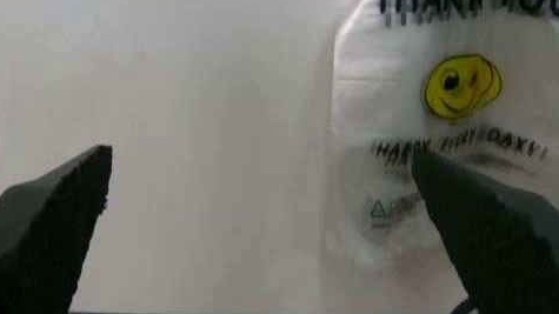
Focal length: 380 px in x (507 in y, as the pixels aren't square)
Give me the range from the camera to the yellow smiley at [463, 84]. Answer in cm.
45.1 centimeters
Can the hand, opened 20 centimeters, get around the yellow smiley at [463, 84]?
yes
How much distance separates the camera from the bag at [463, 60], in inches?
17.5 inches
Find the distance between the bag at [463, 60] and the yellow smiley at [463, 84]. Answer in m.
0.021 meters
